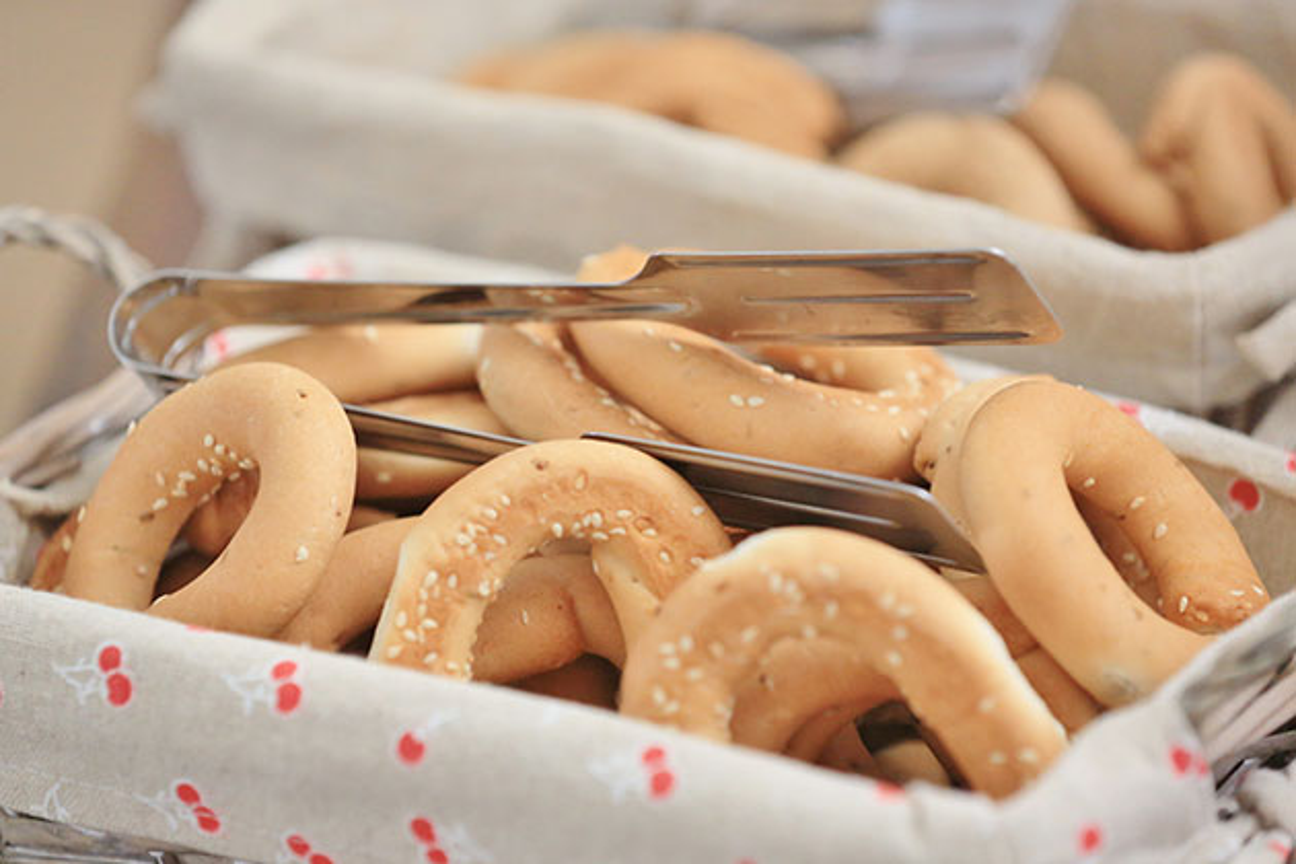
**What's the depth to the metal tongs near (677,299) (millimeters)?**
Roughly 427 mm.

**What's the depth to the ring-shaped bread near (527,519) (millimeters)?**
Roughly 388 mm.

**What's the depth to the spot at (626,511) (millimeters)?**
Roughly 393 mm.

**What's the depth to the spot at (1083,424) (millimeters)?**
Roughly 399 mm.

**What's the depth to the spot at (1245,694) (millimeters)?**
Roughly 366 mm.

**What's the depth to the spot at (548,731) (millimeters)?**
Roughly 347 mm.

